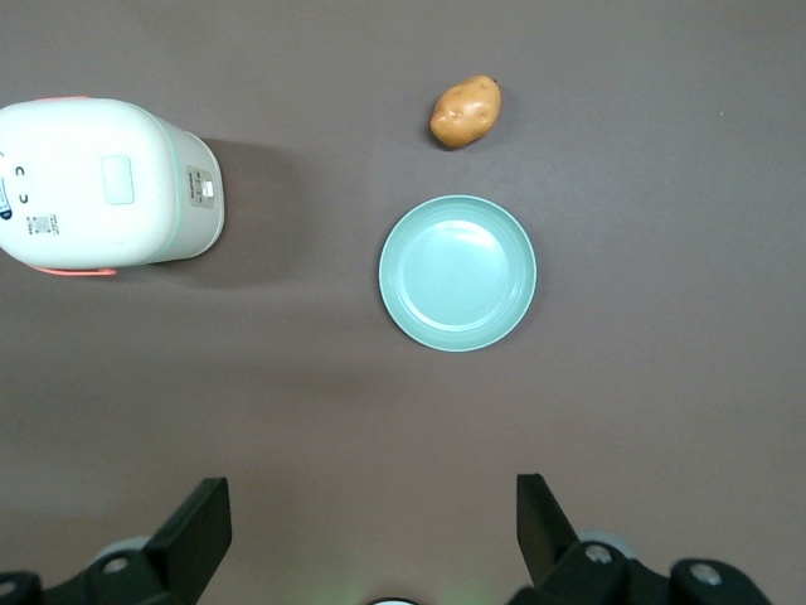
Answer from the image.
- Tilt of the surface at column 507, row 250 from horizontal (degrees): 16
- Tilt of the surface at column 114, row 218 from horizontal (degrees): 11
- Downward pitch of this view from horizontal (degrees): 82
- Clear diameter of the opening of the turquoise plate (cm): 18
